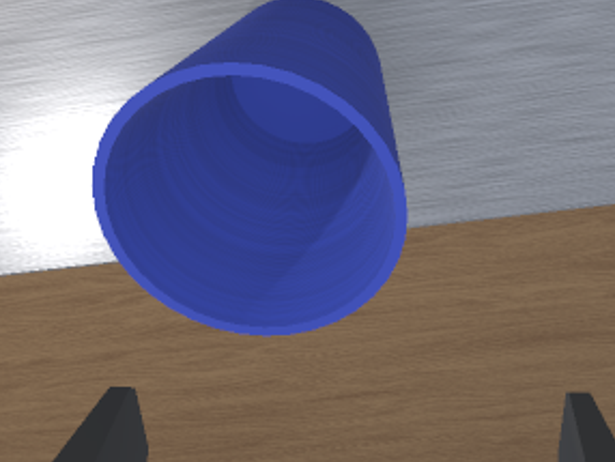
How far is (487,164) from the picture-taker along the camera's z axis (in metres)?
0.287

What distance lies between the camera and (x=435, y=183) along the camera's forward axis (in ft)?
0.966

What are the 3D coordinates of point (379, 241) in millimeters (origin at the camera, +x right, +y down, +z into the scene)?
(19, 3, 213)

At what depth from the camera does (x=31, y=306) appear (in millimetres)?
1261

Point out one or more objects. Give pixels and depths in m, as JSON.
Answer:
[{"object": "cup", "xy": [259, 175], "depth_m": 0.270}]

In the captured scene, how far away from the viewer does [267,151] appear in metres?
0.281

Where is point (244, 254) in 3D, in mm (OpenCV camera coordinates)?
(-18, 7, 241)

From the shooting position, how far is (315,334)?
1221mm

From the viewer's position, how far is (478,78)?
27.1cm

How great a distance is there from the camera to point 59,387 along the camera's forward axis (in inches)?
52.98

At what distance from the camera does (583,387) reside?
1210mm
